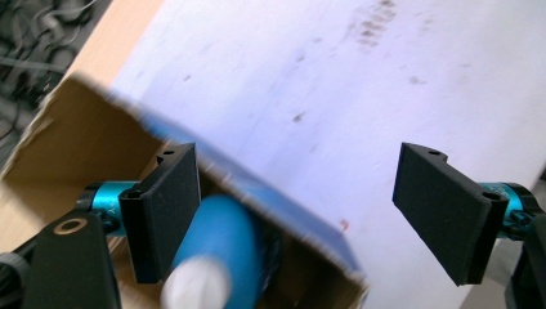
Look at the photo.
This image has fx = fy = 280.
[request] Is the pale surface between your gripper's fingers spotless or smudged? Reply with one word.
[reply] Smudged
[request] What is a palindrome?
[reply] A palindrome is a word or phrase that reads the same forwards and backwards, such as 'level'.
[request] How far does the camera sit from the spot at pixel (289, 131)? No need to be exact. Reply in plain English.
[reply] I'd estimate 0.34 metres.
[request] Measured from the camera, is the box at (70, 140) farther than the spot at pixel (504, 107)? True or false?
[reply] false
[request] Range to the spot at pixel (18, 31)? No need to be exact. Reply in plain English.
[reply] I'd estimate 1.18 metres.
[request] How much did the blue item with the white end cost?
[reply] I can't tell its price
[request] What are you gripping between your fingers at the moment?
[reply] Nothing, the fingers are open
